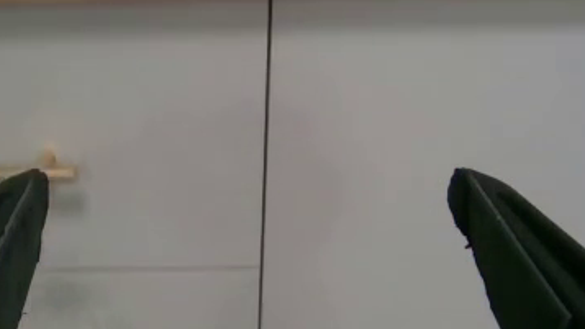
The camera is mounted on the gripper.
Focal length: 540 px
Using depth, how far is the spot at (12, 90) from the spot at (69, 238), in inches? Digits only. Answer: 5.0
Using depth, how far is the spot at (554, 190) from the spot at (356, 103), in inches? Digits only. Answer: 6.9
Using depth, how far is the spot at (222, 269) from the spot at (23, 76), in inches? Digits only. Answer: 8.3
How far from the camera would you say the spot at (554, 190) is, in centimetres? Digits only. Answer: 42.2
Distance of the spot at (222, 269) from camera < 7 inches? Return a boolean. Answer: False
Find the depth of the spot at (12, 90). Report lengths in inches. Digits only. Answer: 12.5
